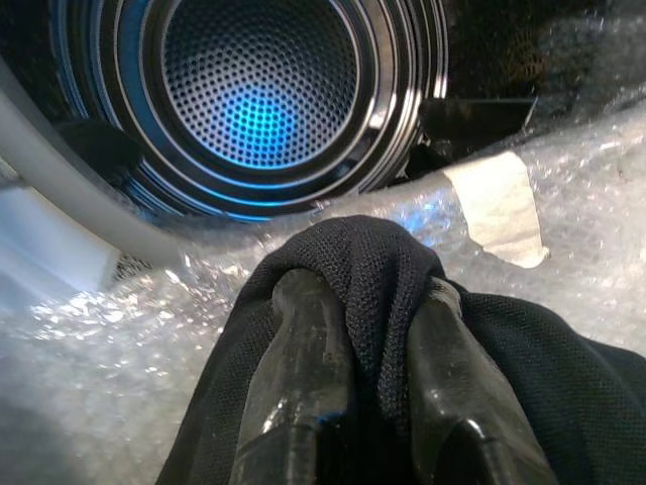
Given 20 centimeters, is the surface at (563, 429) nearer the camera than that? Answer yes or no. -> yes
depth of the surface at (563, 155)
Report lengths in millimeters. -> It's roughly 172 millimeters from the lens.
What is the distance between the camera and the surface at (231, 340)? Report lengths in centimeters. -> Close to 9.4 centimeters.
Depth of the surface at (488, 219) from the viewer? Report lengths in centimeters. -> Approximately 17.1 centimeters.
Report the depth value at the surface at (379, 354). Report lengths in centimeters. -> Around 6.9 centimeters.
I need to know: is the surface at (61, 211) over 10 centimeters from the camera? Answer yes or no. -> yes
